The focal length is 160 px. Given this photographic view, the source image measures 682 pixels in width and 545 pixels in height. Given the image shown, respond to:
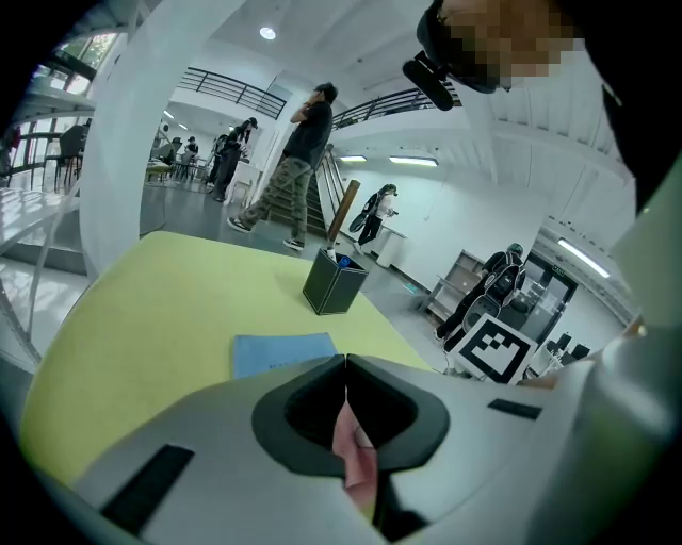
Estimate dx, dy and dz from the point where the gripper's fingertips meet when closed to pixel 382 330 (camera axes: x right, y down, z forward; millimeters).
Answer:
(87, 85, 263)

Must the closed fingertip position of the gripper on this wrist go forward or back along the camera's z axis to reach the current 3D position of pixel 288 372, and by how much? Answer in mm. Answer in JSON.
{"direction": "back", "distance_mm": 32}

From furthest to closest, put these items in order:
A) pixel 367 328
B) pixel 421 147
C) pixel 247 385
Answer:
pixel 421 147 → pixel 367 328 → pixel 247 385

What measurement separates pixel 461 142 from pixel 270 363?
11.055ft

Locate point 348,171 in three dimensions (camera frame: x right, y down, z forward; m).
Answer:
(0.189, -3.225, 4.569)

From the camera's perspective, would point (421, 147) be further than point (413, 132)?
Yes

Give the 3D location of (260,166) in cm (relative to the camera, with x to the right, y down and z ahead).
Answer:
(-145.8, -190.6, 235.4)

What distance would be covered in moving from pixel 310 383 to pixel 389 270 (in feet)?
10.653

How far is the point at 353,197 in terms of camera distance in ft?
9.612

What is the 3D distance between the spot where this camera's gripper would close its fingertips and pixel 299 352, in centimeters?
13.5

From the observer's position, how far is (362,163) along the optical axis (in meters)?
4.207

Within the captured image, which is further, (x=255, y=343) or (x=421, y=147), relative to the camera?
(x=421, y=147)

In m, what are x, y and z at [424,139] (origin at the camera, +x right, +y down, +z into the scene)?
(1.440, -2.372, 2.168)

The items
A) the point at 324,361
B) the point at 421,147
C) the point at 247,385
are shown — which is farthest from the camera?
the point at 421,147

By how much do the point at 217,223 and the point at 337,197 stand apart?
2460mm

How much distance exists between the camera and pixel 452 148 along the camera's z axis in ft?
6.879

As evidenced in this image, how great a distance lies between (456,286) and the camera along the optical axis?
2.408 metres

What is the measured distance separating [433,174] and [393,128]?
4.162ft

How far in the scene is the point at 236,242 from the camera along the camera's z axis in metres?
1.398

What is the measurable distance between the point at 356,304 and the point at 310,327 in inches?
6.84

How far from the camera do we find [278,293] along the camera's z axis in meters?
0.328

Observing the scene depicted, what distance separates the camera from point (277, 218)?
259.1 cm

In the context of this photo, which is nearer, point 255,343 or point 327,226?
point 255,343

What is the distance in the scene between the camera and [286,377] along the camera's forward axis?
0.072m

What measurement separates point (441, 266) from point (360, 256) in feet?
5.192

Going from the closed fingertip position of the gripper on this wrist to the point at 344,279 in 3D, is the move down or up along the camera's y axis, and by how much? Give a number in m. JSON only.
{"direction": "up", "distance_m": 0.043}

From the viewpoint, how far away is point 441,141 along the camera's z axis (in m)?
1.948
